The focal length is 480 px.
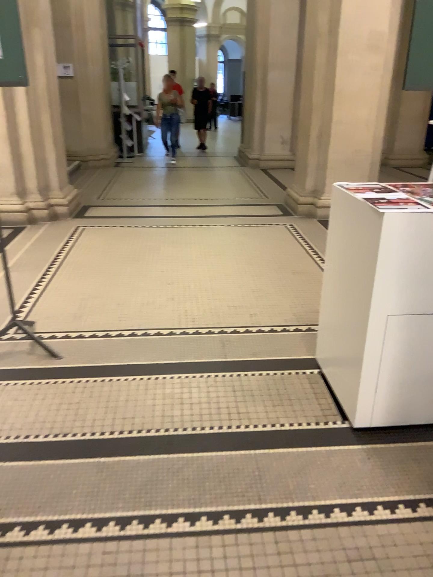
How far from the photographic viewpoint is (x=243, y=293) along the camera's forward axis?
141 inches

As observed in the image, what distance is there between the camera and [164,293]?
3.56m

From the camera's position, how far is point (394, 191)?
2.11 m

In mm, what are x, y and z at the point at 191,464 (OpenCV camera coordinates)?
(-97, 737, 1936)

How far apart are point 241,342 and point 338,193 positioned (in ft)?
3.77

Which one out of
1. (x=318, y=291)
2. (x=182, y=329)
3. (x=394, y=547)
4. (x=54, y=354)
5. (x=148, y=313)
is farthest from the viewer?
(x=318, y=291)

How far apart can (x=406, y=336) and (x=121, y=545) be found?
1.31 metres

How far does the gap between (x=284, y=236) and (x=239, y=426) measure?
3.01 m

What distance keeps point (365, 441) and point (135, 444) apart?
987mm

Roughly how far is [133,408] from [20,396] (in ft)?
1.86

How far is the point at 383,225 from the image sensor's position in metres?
1.75

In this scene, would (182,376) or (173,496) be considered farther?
(182,376)

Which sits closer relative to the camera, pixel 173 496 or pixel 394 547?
pixel 394 547

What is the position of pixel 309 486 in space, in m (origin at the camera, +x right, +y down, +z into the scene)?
(0.35, 0.78, 1.82)

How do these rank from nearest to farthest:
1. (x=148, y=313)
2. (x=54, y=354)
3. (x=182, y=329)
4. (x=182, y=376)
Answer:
(x=182, y=376)
(x=54, y=354)
(x=182, y=329)
(x=148, y=313)

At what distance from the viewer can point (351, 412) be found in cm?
209

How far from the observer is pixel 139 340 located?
2.89 meters

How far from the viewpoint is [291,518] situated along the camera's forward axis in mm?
1679

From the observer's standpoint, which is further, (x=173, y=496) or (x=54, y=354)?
(x=54, y=354)

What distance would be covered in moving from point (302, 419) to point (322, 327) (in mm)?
472

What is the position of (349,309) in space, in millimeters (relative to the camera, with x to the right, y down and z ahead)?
(577, 115, 2062)

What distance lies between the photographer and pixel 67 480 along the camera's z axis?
1.84 meters

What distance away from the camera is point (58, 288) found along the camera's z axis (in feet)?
11.8
